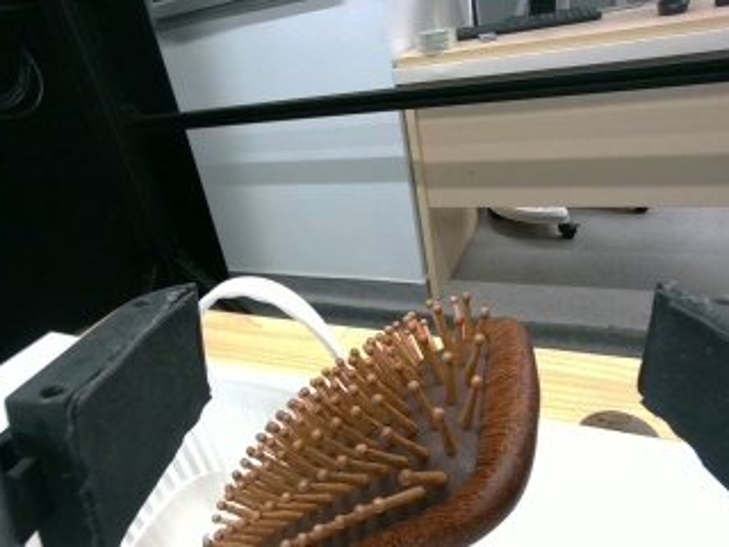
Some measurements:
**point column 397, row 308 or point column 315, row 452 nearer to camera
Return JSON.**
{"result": "point column 315, row 452"}

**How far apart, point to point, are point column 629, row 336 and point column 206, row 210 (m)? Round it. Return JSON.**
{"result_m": 1.2}

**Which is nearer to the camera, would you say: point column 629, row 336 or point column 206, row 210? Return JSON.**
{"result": "point column 629, row 336"}

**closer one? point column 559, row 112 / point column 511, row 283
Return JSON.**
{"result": "point column 559, row 112"}

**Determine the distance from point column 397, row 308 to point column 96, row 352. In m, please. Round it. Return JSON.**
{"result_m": 1.5}

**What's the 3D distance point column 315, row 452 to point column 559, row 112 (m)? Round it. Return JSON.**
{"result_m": 1.2}

